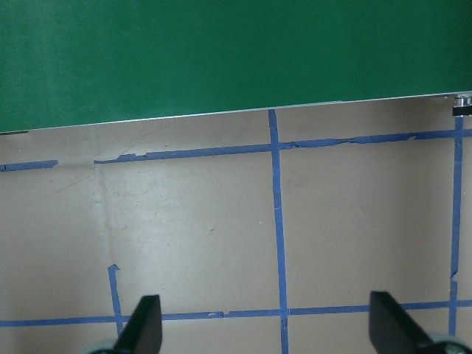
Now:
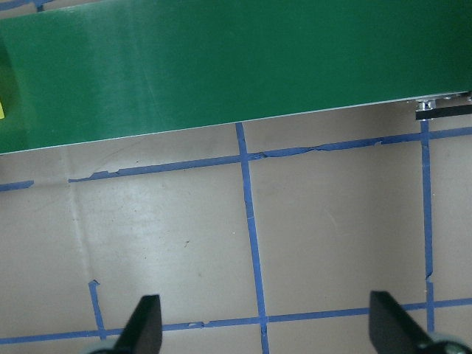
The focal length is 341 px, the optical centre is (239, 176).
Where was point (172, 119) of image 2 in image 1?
[210, 102]
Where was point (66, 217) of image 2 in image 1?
[89, 200]
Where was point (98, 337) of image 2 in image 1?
[114, 323]
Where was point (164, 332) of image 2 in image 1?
[182, 320]
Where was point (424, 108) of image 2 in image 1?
[462, 104]
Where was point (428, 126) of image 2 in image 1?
[463, 123]
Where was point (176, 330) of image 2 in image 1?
[195, 319]
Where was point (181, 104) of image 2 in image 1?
[221, 87]
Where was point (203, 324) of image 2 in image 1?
[222, 314]
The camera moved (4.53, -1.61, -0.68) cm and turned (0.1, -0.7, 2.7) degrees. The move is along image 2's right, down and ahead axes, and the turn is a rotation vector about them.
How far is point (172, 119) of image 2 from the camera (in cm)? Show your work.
Match in image 1: (210, 102)
Lens distortion: small
Corrected for the turn = (210, 102) rotated by (-0.1, 0.7, -2.7) degrees = (211, 104)
Disparity in x = 211 - 172 = 39 px
Pixels from centre = 211 - 239 = -28 px
Depth = (focal length · move right - pixels from centre · move ahead) / disparity = (341 · 4.53 - (-28) · (-0.68)) / 39 = (1544.73 - 19.04) / 39 = 1525.69 / 39 = 39.1 cm
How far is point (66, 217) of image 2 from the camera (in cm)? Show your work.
Match in image 1: (89, 200)
Lens distortion: small
Corrected for the turn = (89, 200) rotated by (-0.1, 0.7, -2.7) degrees = (95, 207)
Disparity in x = 95 - 66 = 29 px
Pixels from centre = 95 - 239 = -144 px
Depth = (focal length · move right - pixels from centre · move ahead) / disparity = (341 · 4.53 - (-144) · (-0.68)) / 29 = (1544.73 - 97.92) / 29 = 1446.81 / 29 = 49.9 cm
